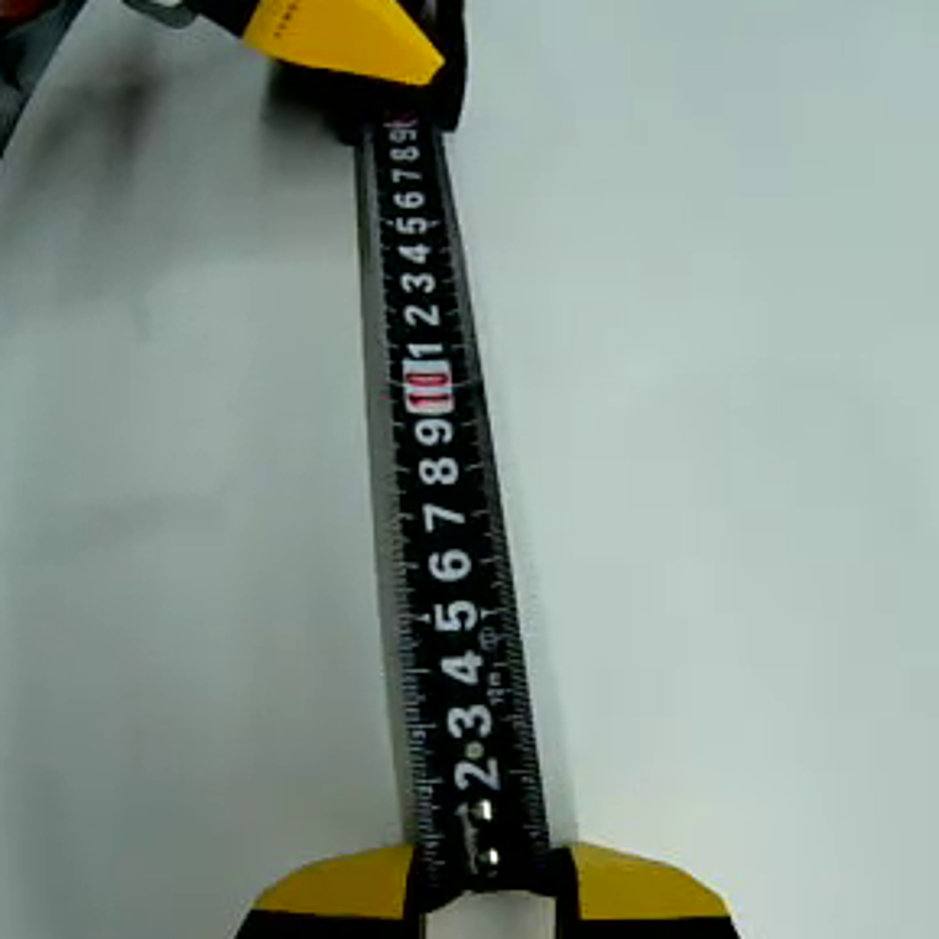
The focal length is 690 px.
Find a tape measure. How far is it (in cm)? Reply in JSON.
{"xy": [479, 830], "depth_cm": 10.6}
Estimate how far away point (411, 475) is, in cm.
13.2
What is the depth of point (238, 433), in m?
0.160
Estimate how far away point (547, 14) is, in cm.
22.1
